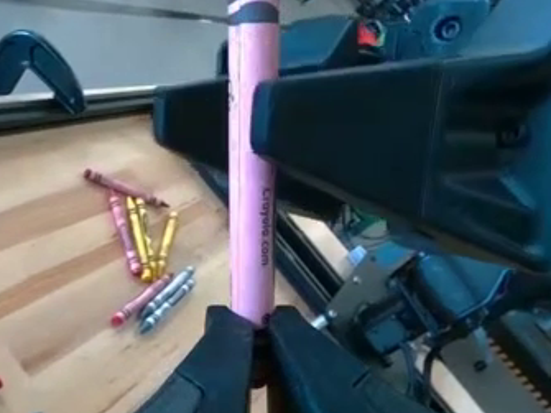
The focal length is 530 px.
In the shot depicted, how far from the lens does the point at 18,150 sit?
432mm

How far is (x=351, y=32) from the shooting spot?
160 millimetres

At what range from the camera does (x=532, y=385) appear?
11.100 feet

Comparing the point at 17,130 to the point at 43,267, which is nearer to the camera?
the point at 43,267

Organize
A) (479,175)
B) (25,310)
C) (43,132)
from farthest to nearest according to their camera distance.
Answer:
(43,132) > (25,310) > (479,175)

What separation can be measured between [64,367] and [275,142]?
11.99 inches

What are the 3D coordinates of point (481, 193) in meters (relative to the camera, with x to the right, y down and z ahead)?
(0.043, -0.003, 0.119)

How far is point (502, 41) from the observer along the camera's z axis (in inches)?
4.80

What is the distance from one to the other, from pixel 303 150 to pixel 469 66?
3.8cm

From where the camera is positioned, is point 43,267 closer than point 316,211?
No

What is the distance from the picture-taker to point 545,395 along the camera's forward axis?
3426mm

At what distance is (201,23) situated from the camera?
3763 mm

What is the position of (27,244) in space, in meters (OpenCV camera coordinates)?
(-0.185, 0.028, 0.377)

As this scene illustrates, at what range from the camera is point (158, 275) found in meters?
0.45

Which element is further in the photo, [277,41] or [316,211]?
[316,211]

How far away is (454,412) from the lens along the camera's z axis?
0.65m

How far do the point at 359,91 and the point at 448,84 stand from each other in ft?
0.06

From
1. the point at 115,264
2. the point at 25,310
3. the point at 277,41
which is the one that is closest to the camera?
the point at 277,41

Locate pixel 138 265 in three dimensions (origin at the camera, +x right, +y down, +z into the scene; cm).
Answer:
(-11.7, 5.0, 44.1)

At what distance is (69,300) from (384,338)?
0.35 meters

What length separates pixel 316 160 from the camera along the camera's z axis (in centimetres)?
9.6

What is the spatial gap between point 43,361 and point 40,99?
25.1 cm

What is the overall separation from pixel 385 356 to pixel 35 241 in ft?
1.29
